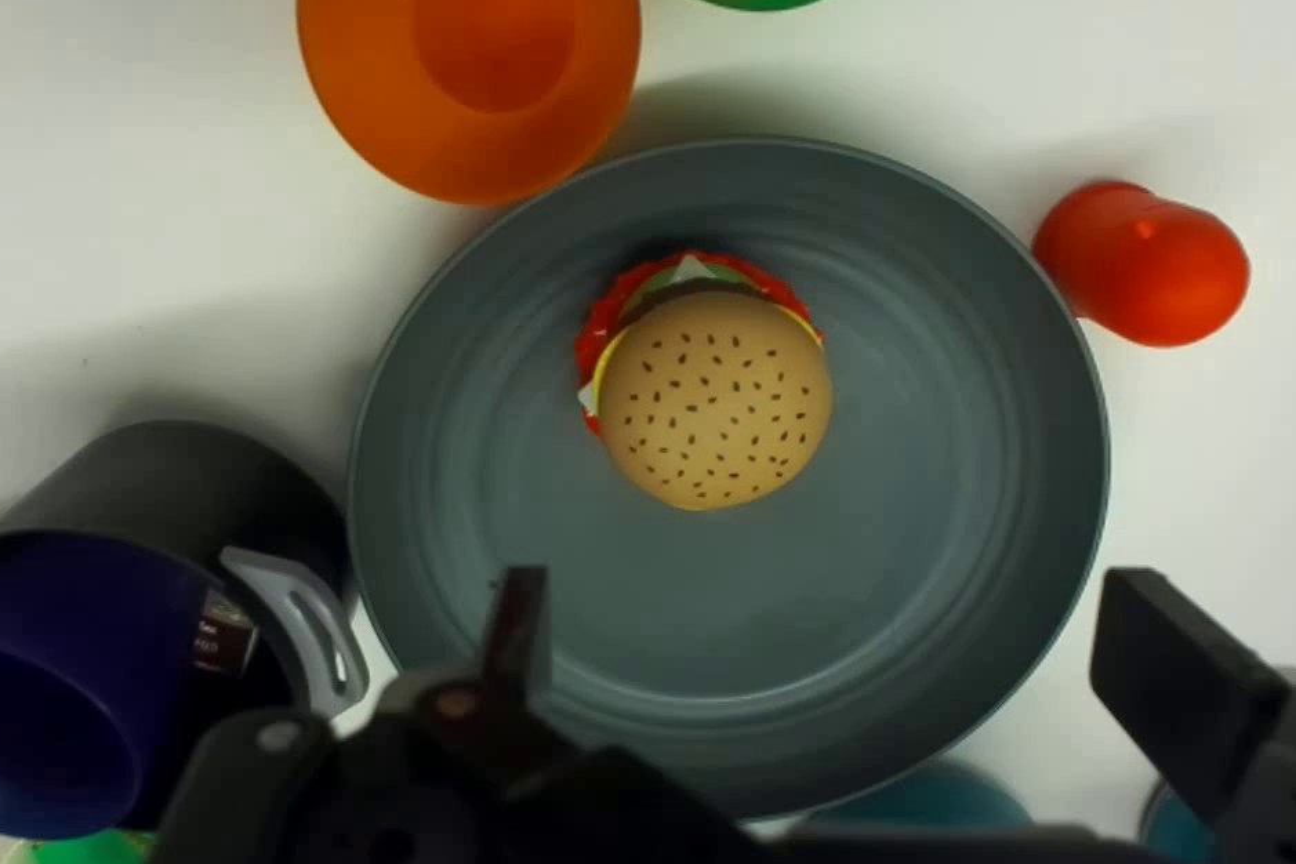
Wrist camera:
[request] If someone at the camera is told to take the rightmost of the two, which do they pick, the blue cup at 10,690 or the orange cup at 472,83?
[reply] the orange cup
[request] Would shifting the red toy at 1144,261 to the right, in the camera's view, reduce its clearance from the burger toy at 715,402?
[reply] no
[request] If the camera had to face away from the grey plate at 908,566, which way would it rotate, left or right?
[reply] left
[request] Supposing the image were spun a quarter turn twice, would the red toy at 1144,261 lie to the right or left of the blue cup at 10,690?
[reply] left
